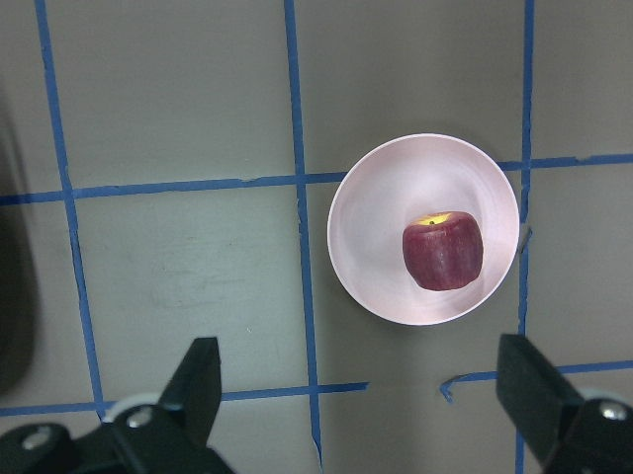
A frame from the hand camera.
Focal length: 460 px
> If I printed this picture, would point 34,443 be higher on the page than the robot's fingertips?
No.
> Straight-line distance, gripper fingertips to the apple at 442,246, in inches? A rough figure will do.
11in.
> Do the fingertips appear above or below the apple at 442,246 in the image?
Below.
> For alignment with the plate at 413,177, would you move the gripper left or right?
Right.
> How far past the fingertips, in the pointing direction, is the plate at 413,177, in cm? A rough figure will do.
34cm.
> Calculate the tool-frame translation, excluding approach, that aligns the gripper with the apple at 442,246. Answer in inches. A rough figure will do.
4in to the right, then 1in down.
